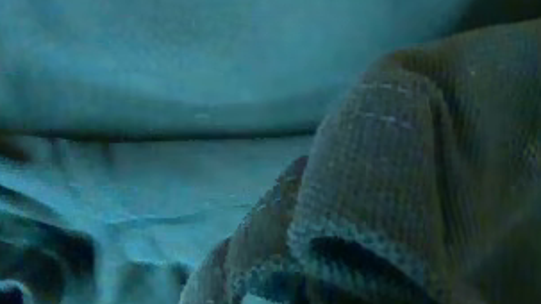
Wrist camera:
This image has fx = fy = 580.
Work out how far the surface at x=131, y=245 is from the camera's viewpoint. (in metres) approx. 0.186 metres
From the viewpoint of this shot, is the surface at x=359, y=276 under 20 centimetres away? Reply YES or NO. YES
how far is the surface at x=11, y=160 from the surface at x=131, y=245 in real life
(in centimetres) approx. 4.1 centimetres
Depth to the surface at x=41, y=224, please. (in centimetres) approx. 18.8 centimetres
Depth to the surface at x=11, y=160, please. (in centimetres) approx. 17.8 centimetres
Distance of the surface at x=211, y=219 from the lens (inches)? approx. 6.9 inches
